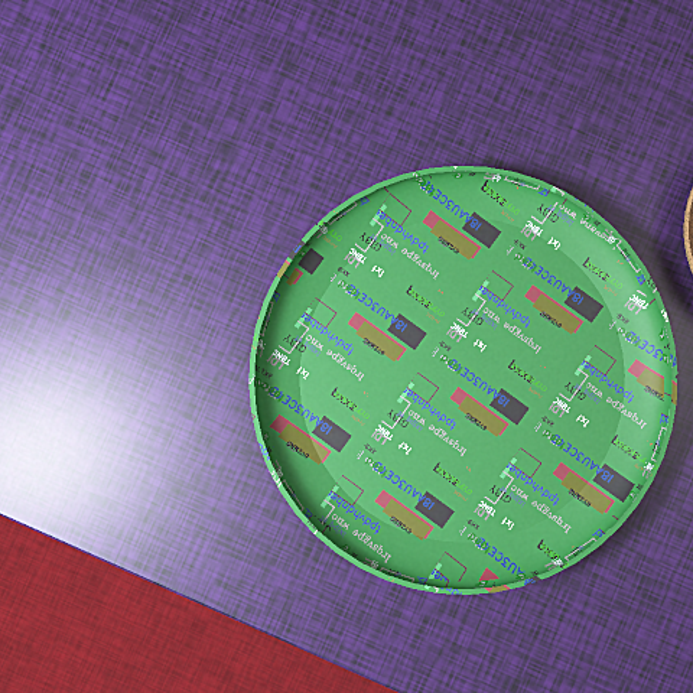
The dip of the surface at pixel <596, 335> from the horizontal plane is 0°.
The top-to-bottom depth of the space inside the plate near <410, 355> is 2.0 centimetres.
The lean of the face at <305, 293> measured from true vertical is 67°.
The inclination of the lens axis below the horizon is 84°.
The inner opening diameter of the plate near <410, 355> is 25.2 centimetres.
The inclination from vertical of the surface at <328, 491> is 69°.
